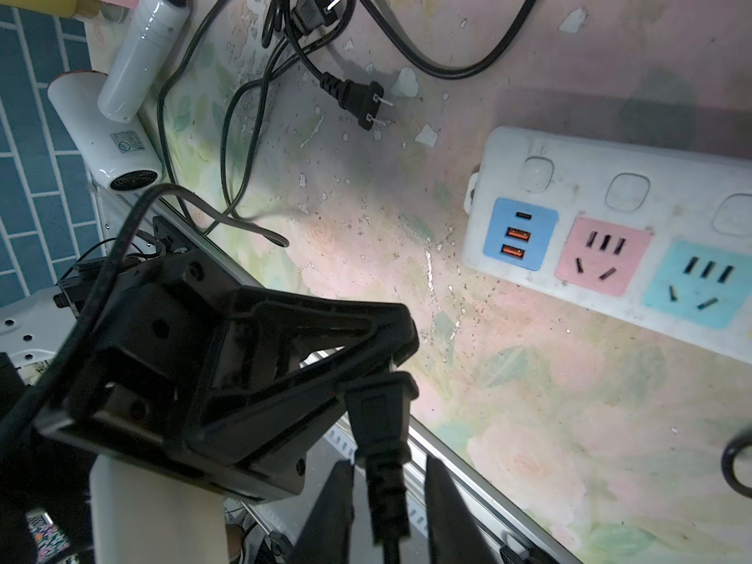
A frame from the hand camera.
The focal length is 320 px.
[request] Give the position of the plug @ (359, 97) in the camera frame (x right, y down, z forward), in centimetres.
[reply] [-1.4, -13.0, 22.7]
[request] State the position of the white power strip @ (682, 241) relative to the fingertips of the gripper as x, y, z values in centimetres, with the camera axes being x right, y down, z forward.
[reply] [14.0, -7.2, 5.2]
